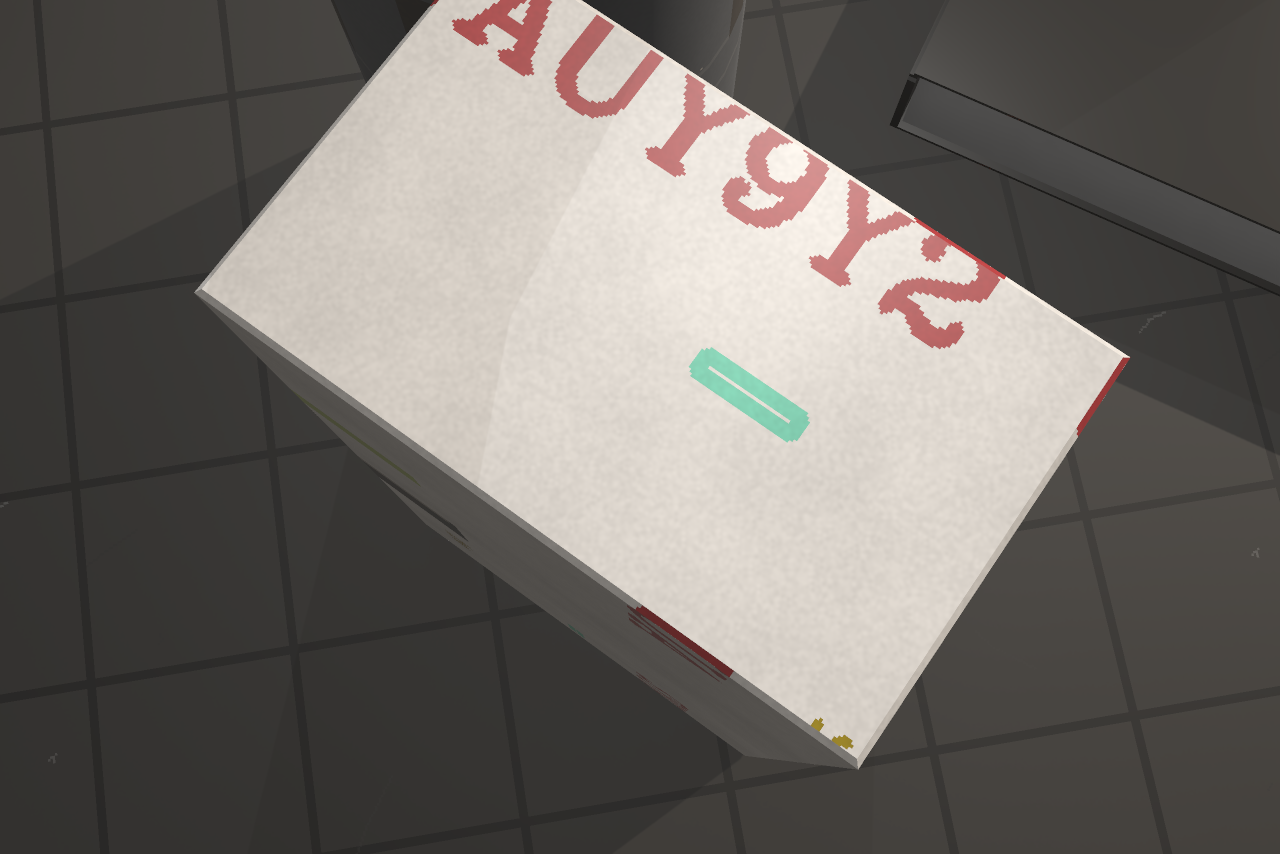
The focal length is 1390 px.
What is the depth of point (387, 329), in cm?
15.9
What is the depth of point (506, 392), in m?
0.157
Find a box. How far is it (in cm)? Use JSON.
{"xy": [662, 367], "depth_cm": 15.8}
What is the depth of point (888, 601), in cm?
15.2
